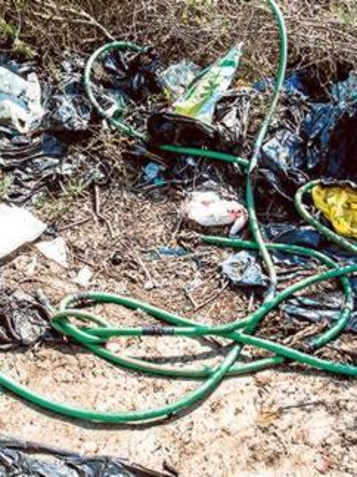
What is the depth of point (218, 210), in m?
3.82
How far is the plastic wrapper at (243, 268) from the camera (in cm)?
355.5
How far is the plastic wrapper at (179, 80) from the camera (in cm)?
443.0
